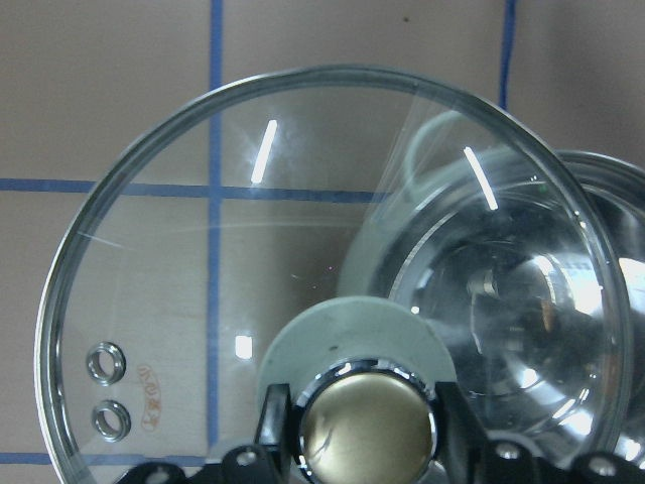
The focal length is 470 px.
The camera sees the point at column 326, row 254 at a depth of 15.7 inches.
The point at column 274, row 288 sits 15.8 inches from the camera.
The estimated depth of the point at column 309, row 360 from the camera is 6.0 inches.
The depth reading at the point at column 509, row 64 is 15.5 inches.
